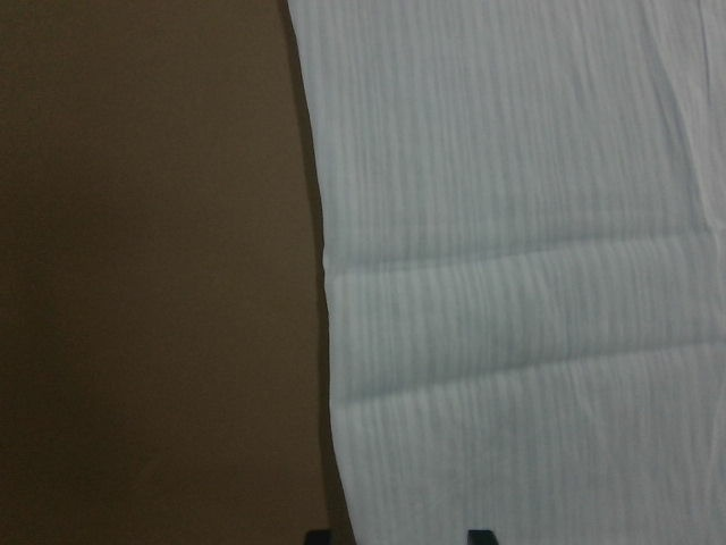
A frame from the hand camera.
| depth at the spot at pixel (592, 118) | 206 millimeters |
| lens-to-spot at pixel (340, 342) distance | 179 millimeters |
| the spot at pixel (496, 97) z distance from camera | 203 millimeters |
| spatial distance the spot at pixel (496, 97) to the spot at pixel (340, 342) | 111 millimeters |
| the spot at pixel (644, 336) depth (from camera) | 192 millimeters |
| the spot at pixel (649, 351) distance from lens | 192 millimeters |
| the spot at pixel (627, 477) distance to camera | 182 millimeters |
